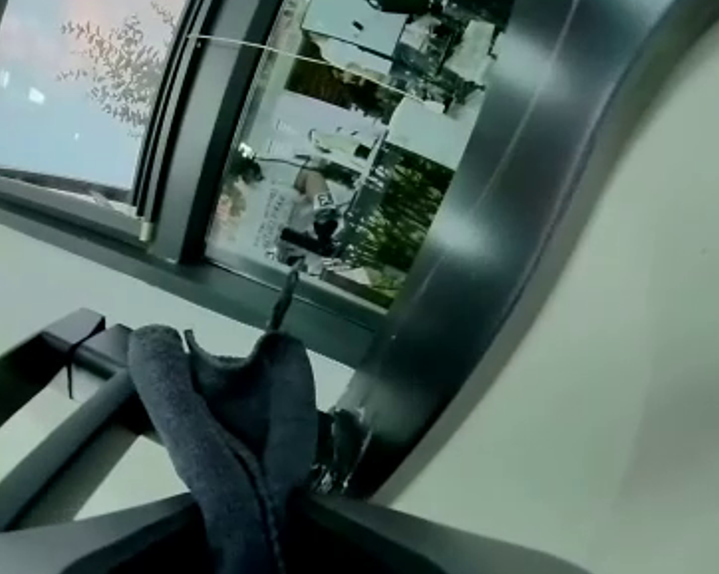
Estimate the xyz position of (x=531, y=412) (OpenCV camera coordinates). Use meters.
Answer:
(0.054, 0.035, 0.086)

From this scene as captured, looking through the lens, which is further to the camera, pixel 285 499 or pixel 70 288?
pixel 70 288

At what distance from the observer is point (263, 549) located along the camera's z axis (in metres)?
0.067

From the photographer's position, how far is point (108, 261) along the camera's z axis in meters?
0.389

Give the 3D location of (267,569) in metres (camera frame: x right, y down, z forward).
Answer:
(-0.023, 0.087, 0.066)

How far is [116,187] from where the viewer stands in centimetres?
44.7

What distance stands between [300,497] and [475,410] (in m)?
0.063

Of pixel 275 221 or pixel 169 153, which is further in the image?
pixel 275 221

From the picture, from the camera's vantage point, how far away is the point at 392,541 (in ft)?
0.198

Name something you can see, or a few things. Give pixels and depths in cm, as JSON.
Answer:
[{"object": "dark grey cloth", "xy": [229, 497], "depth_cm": 6.9}]

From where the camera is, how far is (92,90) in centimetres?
40.3

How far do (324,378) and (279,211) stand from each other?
35.5cm

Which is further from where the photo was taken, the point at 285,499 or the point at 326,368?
the point at 326,368

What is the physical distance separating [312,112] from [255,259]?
0.307m

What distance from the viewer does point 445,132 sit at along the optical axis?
0.597 metres

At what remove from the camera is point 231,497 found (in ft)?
0.228

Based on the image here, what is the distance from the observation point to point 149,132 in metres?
0.401

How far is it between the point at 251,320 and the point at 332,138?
38.0cm
